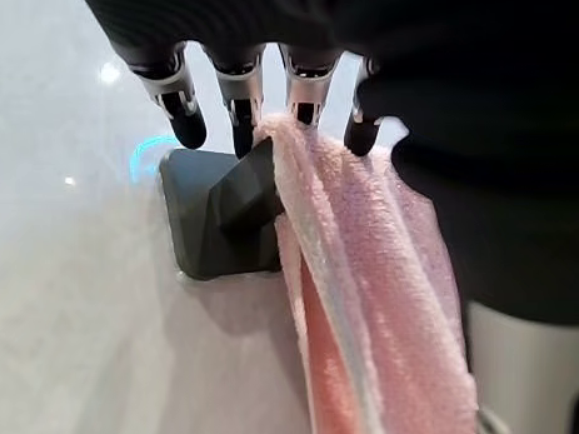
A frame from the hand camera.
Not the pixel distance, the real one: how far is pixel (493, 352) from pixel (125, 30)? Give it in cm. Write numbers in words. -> Ten centimetres
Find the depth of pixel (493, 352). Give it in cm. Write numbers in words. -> Seven centimetres
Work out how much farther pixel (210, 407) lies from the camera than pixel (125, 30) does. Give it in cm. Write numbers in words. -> Twelve centimetres
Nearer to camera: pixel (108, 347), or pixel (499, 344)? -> Pixel (499, 344)
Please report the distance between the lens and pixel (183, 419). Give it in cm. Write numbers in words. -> Twenty centimetres
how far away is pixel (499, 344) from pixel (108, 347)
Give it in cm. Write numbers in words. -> Eighteen centimetres
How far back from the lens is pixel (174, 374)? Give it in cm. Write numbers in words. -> Twenty centimetres
